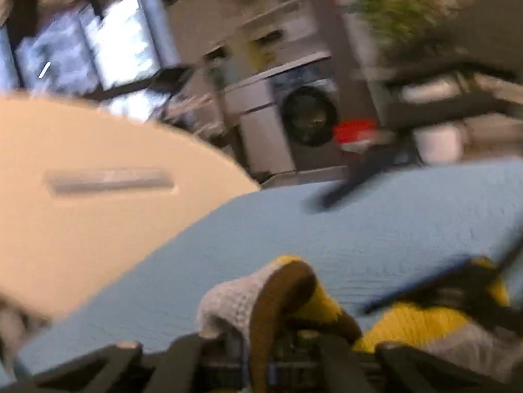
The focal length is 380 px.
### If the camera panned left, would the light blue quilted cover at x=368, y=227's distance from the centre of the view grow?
Yes

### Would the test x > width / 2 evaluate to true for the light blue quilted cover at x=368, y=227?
Yes

